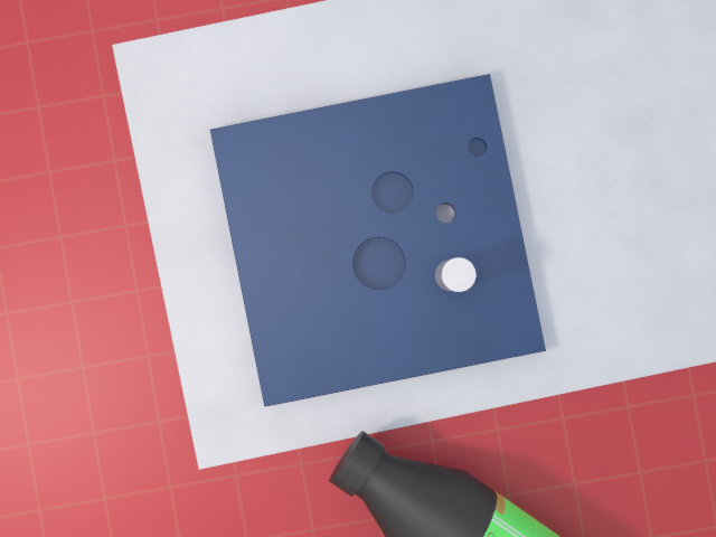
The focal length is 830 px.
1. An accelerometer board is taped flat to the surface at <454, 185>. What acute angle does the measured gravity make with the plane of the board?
About 90 deg.
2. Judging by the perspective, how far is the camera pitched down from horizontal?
About 89 deg.
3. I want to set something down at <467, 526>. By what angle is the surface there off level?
About 21 deg.
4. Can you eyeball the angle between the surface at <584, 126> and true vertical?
About 90 deg.
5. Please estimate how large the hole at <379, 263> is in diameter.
About 1 inch.
